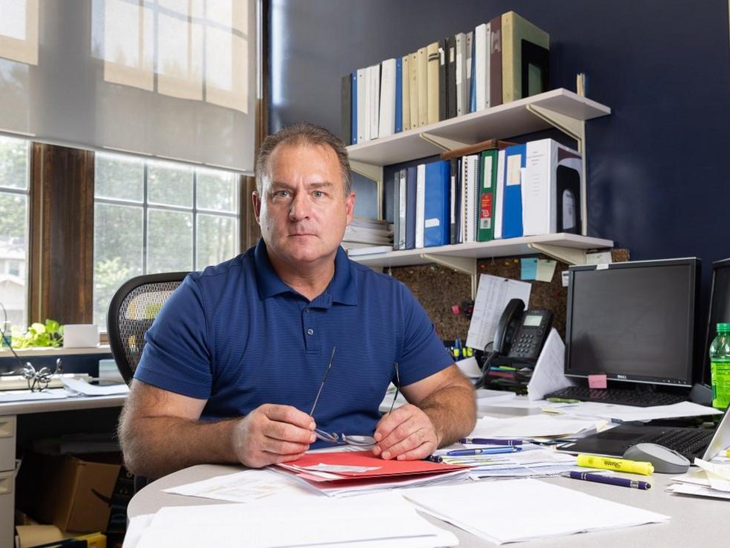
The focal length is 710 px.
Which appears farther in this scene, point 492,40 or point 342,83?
point 342,83

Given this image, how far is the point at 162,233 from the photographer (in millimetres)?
3366

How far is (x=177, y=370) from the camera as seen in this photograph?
1.31 meters

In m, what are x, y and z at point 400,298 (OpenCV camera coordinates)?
(0.08, 0.05, 1.56)

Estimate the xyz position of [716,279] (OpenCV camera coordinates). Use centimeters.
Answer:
(91, 1, 177)

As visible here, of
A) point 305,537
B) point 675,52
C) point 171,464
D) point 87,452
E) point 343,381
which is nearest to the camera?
point 305,537

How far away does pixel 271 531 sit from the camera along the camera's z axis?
2.24ft

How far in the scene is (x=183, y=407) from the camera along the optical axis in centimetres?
130

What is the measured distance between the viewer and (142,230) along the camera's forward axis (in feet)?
10.8

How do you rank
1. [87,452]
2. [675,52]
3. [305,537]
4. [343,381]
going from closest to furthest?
[305,537]
[343,381]
[675,52]
[87,452]

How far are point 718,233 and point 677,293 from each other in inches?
8.8

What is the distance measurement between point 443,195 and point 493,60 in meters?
0.48

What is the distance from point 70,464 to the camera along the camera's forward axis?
2.46 meters

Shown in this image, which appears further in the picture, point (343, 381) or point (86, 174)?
point (86, 174)

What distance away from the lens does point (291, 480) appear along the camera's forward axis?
0.94m

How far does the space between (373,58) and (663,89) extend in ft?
4.71

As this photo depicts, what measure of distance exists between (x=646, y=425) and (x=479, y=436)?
1.10 ft

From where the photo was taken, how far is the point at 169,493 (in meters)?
0.91

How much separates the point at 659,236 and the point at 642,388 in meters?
0.46

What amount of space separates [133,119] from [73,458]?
1506 mm

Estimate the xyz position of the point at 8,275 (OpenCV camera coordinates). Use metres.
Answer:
(-1.42, 0.01, 2.94)

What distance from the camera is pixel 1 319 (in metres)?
2.86
